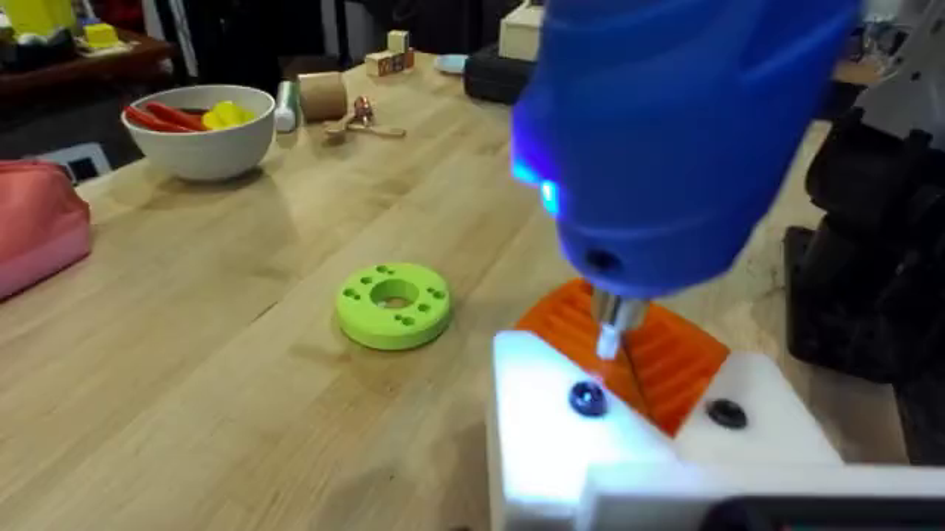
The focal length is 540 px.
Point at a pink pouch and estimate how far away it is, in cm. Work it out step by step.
Position in the image: (36, 229)
Edges: (46, 161), (46, 278)
Apparent span = 278 - 161 = 117 px
True span ≈ 10.0 cm
Depth = focal length × true span / apparent span = 540 × 10.0 / 117 = 46.2 cm
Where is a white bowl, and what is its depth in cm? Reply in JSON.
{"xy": [200, 139], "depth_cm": 52.6}
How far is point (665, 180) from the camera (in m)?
0.08
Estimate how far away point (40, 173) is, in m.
0.45
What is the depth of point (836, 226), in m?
0.42
